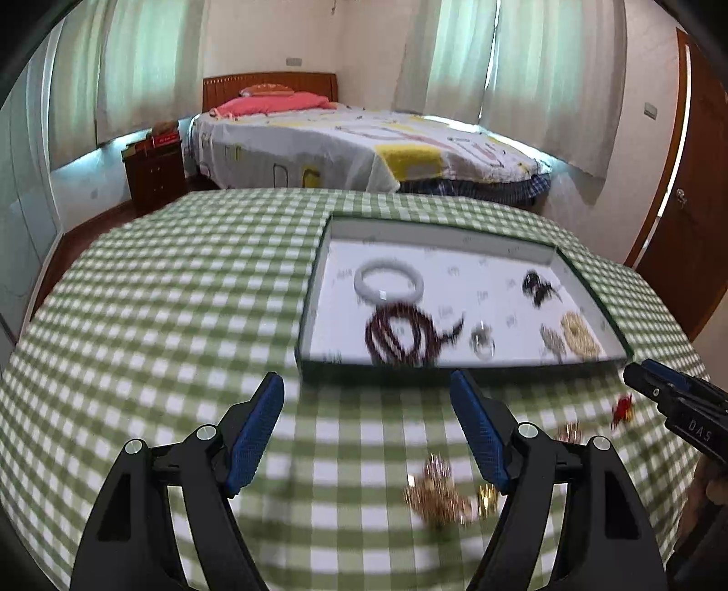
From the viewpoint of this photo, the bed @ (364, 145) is 54 centimetres away.
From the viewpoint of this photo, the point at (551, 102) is 101 centimetres away.
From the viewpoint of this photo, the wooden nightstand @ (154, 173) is 135 centimetres away.
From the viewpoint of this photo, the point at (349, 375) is 18 centimetres away.
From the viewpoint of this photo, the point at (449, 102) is 148 centimetres away.
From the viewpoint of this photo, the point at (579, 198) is 125 centimetres away.
